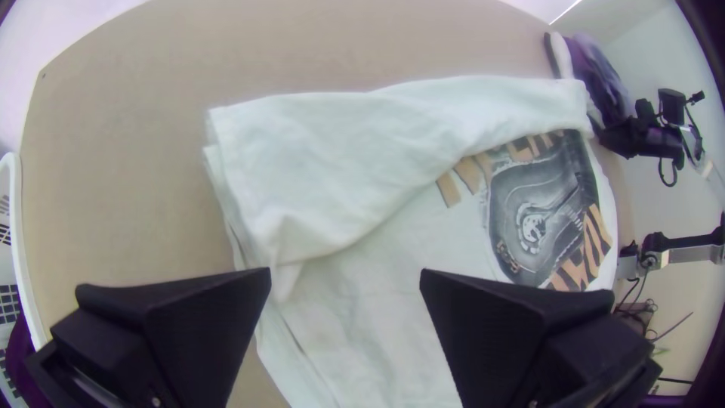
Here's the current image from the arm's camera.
Tell me if the surface at <486, 326> is nearer to the camera than 3.4 cm.
Answer:
No
the depth at the surface at <563, 234>? Reply in plain English.
Answer:
The z-distance from the camera to the surface at <563, 234> is 24.7 cm.
closer one? the surface at <225, 79> / the surface at <508, 199>
Reply in plain English.
Answer:
Of the surface at <225, 79> and the surface at <508, 199>, the shallower in depth is the surface at <225, 79>.
Is it the case that the surface at <268, 32> lies farther from the camera than the surface at <470, 304>?
Answer:
Yes
how far away is the surface at <461, 46> from the camera in this shot
Reply in plain English.
Answer:
From where the picture was taken, the surface at <461, 46> is about 27.2 cm away.
How far do you reckon the surface at <461, 46> is from the surface at <225, 79>? Reply in plain English.
Answer:
distance from the surface at <461, 46> to the surface at <225, 79> is roughly 29.0 cm
